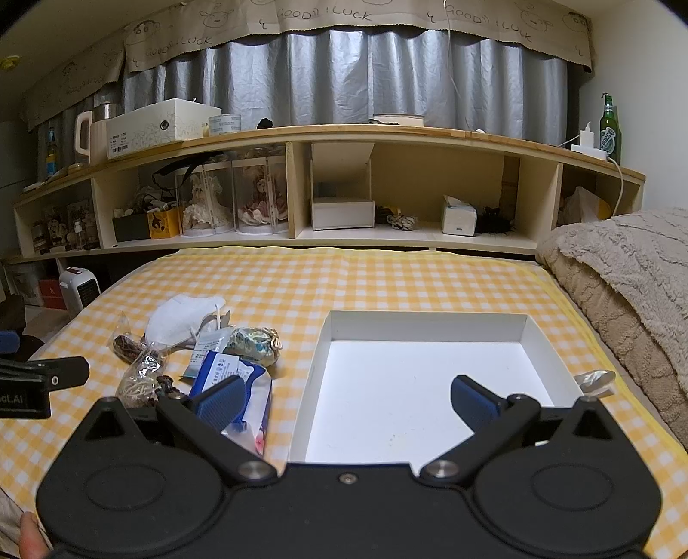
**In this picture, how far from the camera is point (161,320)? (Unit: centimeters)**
Approximately 46 centimeters.

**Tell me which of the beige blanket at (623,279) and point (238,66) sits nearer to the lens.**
The beige blanket at (623,279).

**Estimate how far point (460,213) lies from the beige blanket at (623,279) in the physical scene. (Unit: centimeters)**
Approximately 49 centimeters.

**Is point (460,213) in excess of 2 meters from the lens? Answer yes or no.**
No.

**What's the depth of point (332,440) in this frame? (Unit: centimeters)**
Approximately 32 centimeters.

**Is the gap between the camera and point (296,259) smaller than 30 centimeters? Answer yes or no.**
No.

